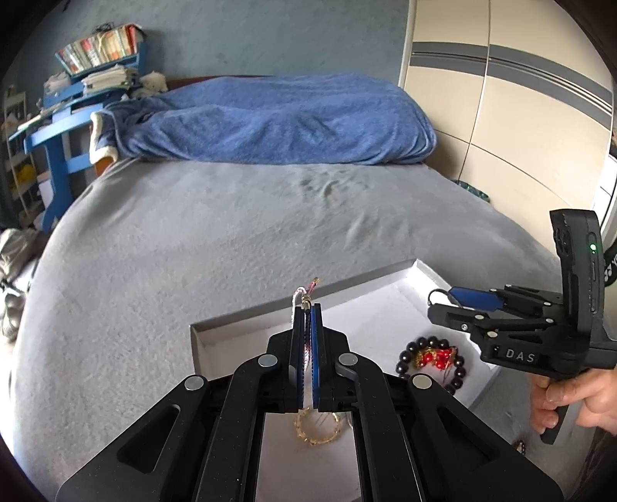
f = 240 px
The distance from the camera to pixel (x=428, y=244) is 42.0 centimetres.
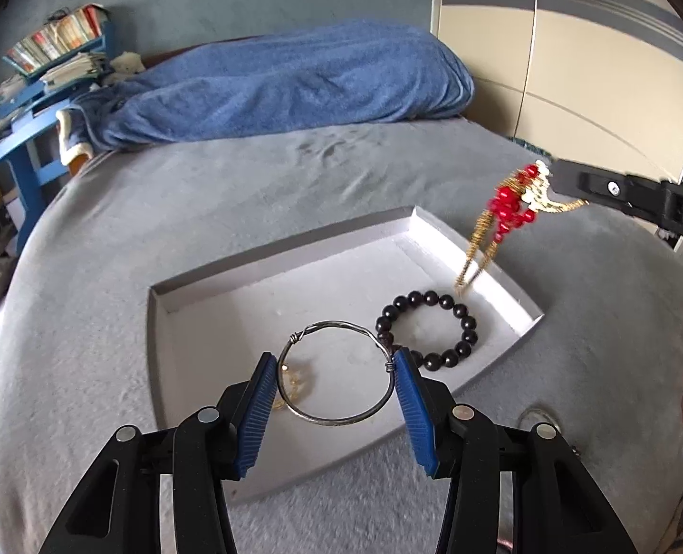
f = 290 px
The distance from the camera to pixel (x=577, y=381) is 19.0 centimetres.
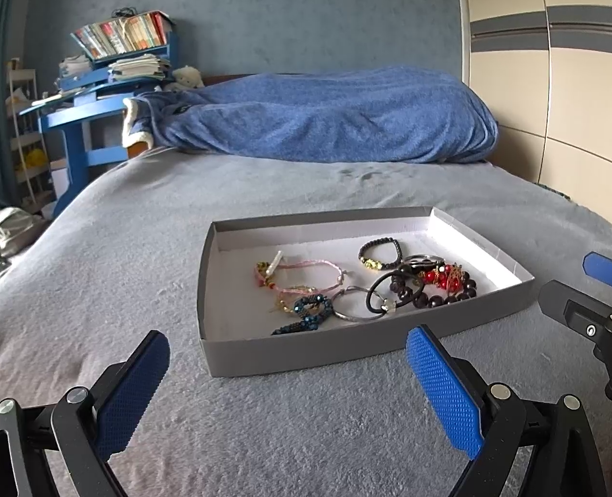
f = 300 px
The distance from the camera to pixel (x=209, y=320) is 20.0 centimetres.
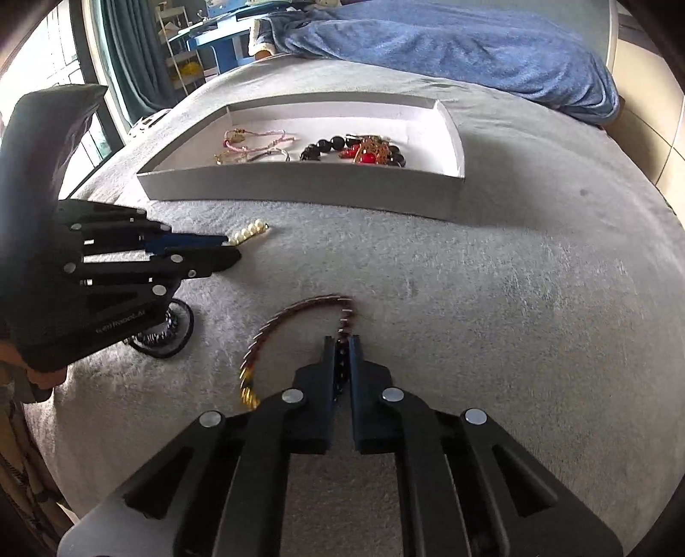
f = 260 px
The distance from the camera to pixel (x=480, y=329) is 12.2 centimetres.
